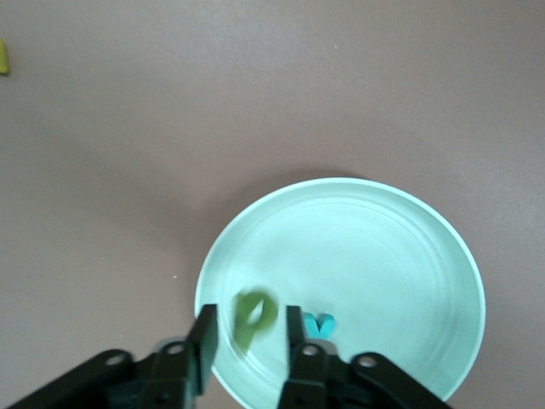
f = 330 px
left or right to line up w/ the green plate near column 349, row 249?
right

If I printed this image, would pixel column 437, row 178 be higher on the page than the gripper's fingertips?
yes

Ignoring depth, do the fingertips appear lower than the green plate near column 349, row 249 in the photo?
yes

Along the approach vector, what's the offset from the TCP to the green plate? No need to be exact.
7 cm

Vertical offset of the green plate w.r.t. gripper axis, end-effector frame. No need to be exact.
up: 2 cm

